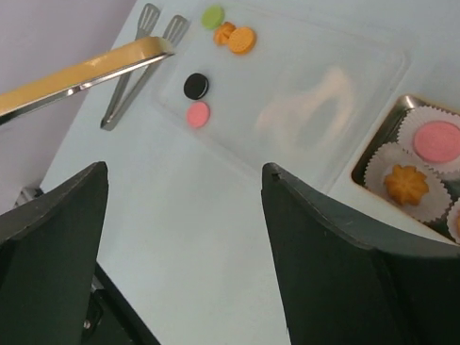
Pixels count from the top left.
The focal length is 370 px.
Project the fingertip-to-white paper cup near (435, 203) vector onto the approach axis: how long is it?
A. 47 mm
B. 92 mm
B. 92 mm

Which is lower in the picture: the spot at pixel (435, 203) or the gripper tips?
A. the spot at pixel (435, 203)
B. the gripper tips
A. the spot at pixel (435, 203)

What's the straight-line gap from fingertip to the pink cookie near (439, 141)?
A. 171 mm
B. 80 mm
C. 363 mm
C. 363 mm

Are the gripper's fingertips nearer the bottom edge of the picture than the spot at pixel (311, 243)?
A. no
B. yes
A. no

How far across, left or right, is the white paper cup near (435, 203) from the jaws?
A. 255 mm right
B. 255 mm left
A. 255 mm right

